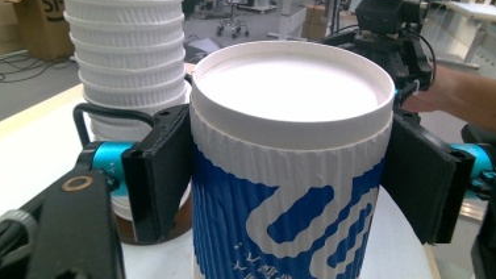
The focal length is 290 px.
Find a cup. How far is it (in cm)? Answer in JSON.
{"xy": [292, 98], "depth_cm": 8.0}
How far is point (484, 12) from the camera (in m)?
2.471
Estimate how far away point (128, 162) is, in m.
0.071
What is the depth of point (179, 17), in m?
0.204
